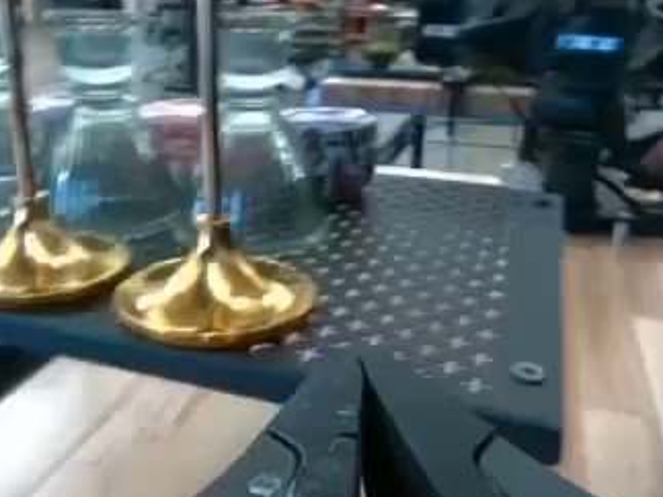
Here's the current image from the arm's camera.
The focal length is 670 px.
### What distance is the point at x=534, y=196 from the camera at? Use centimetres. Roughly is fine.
35 centimetres

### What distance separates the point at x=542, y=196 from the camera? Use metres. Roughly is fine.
0.35 metres

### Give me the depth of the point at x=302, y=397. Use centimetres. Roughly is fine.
8 centimetres

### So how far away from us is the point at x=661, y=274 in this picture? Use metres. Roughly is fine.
0.61 metres

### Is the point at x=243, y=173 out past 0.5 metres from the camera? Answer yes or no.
no

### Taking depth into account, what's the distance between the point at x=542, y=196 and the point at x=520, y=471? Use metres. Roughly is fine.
0.30 metres

